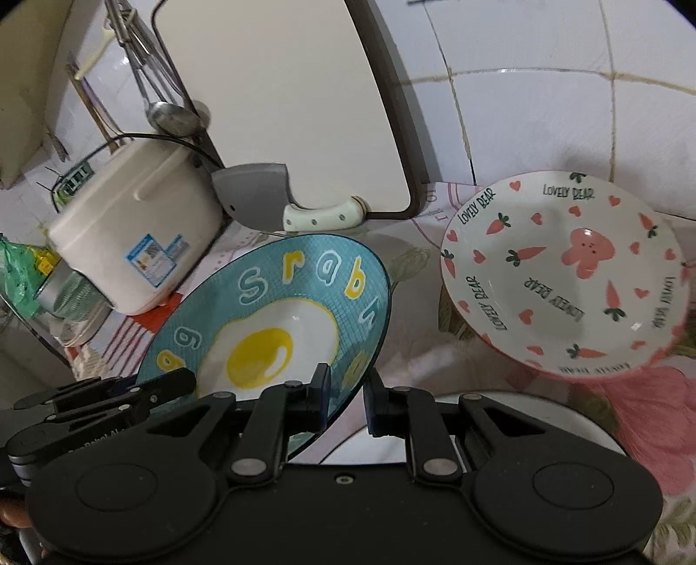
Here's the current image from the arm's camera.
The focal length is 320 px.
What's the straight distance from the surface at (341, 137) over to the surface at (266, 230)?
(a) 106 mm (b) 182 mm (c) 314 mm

b

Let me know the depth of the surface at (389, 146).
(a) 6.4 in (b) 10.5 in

b

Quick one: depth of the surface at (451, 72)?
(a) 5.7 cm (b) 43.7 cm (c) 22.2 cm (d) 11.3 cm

c

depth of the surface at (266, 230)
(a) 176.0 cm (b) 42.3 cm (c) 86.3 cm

b

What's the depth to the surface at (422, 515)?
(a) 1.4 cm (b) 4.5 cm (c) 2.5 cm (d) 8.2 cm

b

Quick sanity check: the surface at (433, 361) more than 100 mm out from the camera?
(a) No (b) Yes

b

